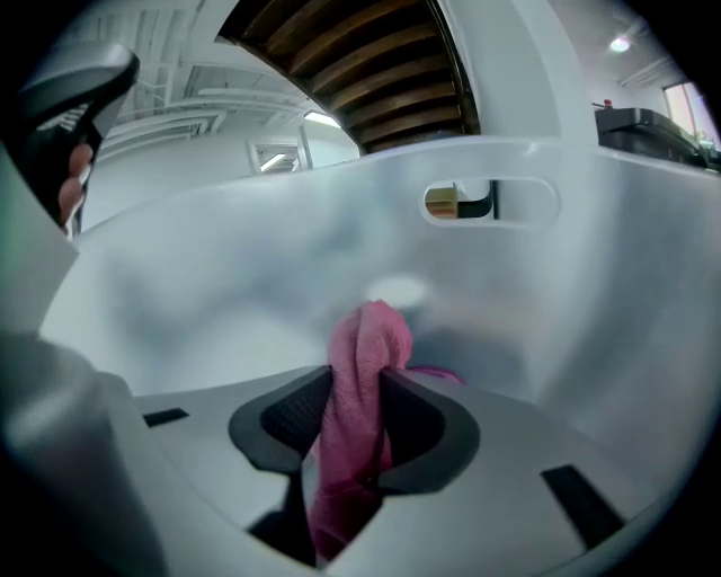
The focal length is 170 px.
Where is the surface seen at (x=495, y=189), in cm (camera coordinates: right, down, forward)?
(95.1, -65.3, 90.4)

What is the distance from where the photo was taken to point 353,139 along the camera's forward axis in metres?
1.65

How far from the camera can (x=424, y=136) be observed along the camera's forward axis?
4.912 feet

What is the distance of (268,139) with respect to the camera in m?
1.97

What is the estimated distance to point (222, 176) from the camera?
5.326 feet

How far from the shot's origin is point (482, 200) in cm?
77.7

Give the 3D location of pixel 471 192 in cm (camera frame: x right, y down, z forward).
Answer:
(62.7, -50.9, 77.4)

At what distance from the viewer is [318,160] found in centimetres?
280.0

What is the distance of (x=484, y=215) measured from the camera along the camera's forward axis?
0.81 m

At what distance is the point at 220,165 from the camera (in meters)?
1.56

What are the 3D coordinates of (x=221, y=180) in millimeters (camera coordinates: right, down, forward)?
(-1757, -1322, 1628)

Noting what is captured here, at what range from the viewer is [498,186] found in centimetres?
82.5
